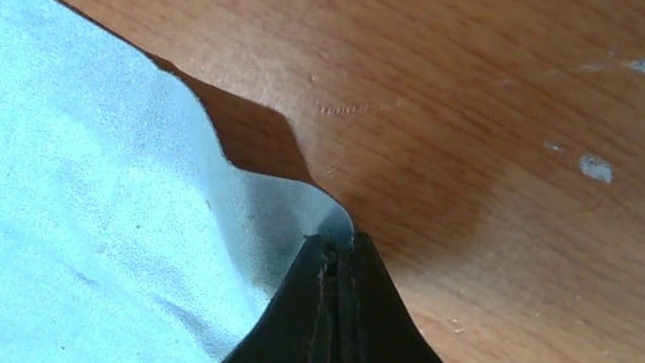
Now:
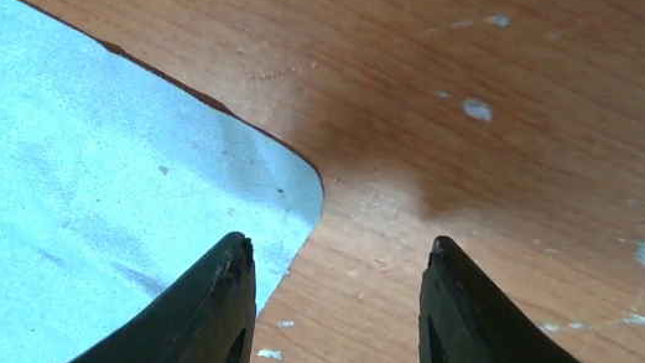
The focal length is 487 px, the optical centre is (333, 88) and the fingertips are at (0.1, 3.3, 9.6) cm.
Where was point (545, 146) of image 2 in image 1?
out of view
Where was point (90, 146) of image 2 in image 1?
[133, 170]
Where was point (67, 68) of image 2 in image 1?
[110, 83]
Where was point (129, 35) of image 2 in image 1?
[183, 50]
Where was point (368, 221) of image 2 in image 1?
[445, 278]
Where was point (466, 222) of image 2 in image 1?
[563, 292]
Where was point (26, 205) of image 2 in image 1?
[60, 223]
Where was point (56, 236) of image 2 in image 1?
[91, 259]
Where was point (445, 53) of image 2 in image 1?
[565, 101]
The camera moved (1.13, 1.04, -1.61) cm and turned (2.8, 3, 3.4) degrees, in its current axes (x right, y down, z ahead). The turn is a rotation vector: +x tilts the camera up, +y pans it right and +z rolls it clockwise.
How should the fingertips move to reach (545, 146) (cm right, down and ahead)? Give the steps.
In image 1: out of view, so can't triangulate
Depth by eye ≈ 9.8 cm
Right of the camera = (x - centre x) × depth / focal length = (545 - 333) × 9.8 / 487 = 4.3 cm
Down from the camera = (y - centre y) × depth / focal length = (146 - 88) × 9.8 / 487 = 1.2 cm
From the fingertips = (right, down, depth) - fingertips = (4.3, 1.2, 9.8) - (0.1, 3.3, 9.6) = (4.2, -2.1, 0.2) cm
Is that point where the fingertips would close? maybe
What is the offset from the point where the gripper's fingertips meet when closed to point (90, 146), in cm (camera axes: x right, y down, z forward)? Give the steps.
In image 1: (133, 170)
Lens distortion: small
Corrected for the turn = (133, 170) rotated by (-2.8, -3, -3.4) degrees = (106, 210)
Shift in y = 210 - 146 = 64 px
Pixels from centre = 210 - 88 = 122 px
Depth = (focal length × move down - pixels from centre × move ahead) / shift = (487 × 1.04 - 122 × (-1.61)) / 64 = (506.48 - (-196.42)) / 64 = 702.9 / 64 = 11.0 cm
Right of the camera = (x - centre x) × depth / focal length = (90 - 333) × 11.0 / 487 = -5.5 cm
Down from the camera = (y - centre y) × depth / focal length = (146 - 88) × 11.0 / 487 = 1.3 cm
From the fingertips = (right, down, depth) - fingertips = (-5.5, 1.3, 11.0) - (0.1, 3.3, 9.6) = (-5.6, -2.0, 1.4) cm
Is that point where the fingertips would close? no
